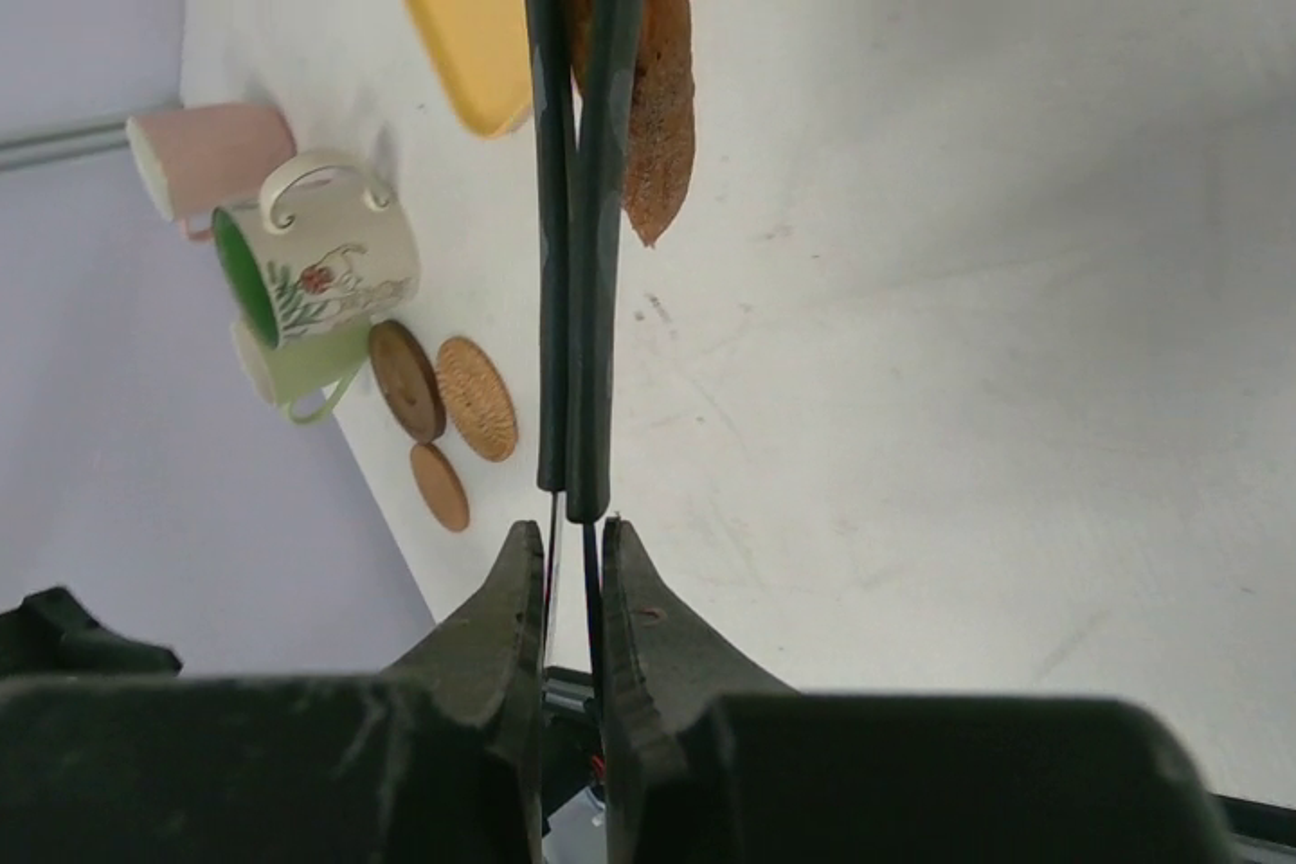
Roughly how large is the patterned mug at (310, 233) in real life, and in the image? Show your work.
Real span ≈ 11.5 cm
Endpoints: (286, 162), (342, 323)
Apparent span = √((342 - 286)² + (323 - 162)²) = 170 px
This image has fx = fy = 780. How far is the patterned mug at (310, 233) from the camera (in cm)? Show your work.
Distance from the camera = focal length · real span / apparent span = 780 · 11.5 / 170 = 52.8 cm
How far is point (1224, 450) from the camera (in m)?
0.216
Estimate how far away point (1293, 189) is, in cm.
18.3
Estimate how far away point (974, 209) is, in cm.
24.3
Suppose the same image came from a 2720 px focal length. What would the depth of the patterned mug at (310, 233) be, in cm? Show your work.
Distance from the camera = focal length · real span / apparent span = 2720 · 11.5 / 170 = 184.0 cm
